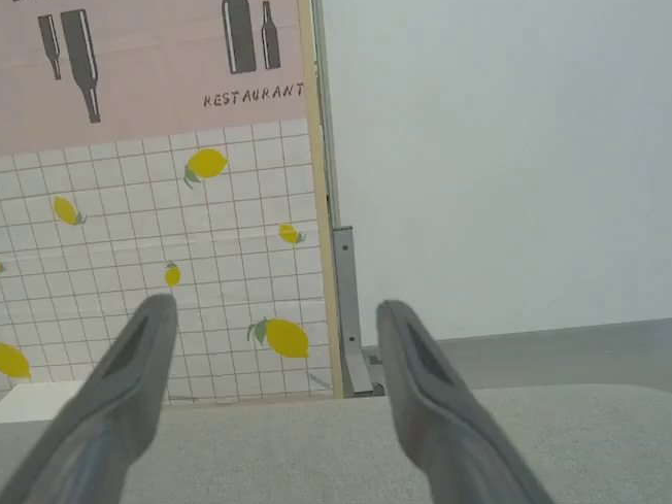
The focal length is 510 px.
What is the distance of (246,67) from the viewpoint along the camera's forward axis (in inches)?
34.04

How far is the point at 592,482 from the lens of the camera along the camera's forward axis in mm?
381

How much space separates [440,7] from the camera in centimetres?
103.1

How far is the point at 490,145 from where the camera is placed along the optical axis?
1.112 metres

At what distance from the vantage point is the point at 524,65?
1.073m

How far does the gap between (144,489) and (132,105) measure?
27.20 inches

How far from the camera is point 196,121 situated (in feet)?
2.887

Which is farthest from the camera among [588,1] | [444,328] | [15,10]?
[444,328]

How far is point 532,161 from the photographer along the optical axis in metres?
1.127

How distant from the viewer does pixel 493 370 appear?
120.8 cm

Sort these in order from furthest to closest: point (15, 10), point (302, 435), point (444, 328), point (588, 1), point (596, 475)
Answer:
point (444, 328)
point (588, 1)
point (15, 10)
point (302, 435)
point (596, 475)

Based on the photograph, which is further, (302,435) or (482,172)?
(482,172)

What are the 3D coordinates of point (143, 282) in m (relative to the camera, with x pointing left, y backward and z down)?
(0.373, -0.952, 0.060)

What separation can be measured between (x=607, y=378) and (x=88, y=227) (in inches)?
43.59

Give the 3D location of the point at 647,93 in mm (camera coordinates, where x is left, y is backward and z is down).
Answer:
(-615, -1106, -315)

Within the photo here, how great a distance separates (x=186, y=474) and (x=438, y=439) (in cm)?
37.4

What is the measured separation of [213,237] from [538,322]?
76.6 cm

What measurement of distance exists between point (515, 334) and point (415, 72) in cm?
63.2

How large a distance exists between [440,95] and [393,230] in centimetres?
29.1

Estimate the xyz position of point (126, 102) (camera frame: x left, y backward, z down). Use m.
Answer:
(0.368, -0.861, -0.265)

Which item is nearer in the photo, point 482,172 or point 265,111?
point 265,111

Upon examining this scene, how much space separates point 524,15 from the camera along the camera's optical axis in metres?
1.048
